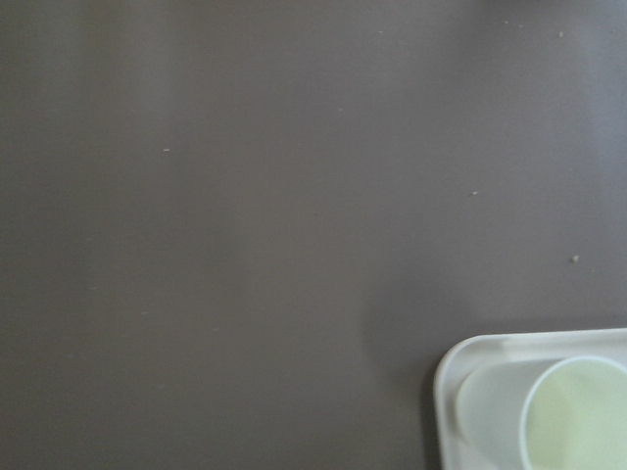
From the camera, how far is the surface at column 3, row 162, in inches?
10.5 inches
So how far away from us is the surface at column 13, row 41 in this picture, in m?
0.280 metres
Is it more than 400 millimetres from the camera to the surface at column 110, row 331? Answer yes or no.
no
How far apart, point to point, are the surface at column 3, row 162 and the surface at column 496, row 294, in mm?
315 millimetres
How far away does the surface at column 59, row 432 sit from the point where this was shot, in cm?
24.6 centimetres
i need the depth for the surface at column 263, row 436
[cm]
26.2 centimetres
